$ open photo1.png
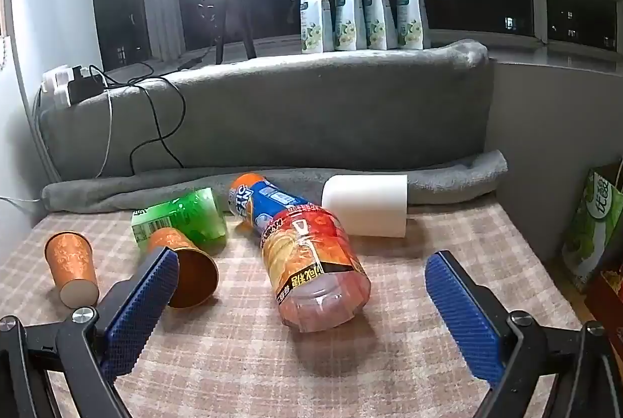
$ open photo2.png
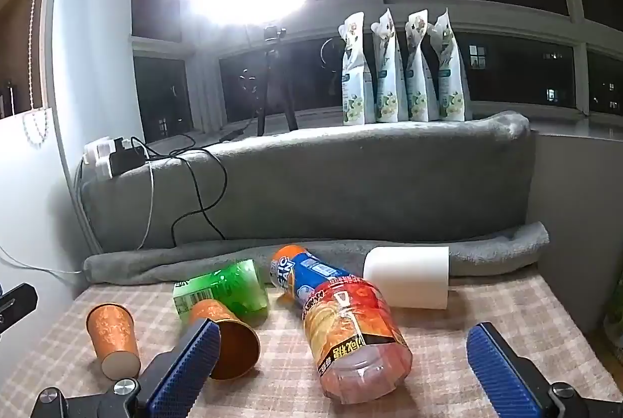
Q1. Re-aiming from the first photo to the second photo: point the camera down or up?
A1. up

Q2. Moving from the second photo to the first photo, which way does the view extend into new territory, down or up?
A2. down

